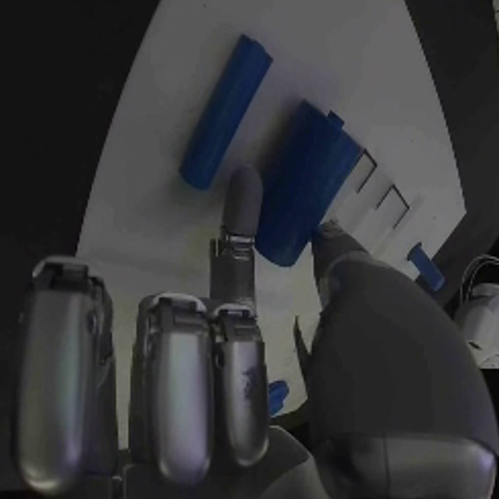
Not the length, the width: how wide is the thin bar (centimeters)? -> It measures about 1.4 centimeters.
the depth at the thin bar (centimeters)? -> Its depth is about 9.3 centimeters.
What depth does the camera see the thick cylinder at (centimeters)? -> 11.3 centimeters or so.
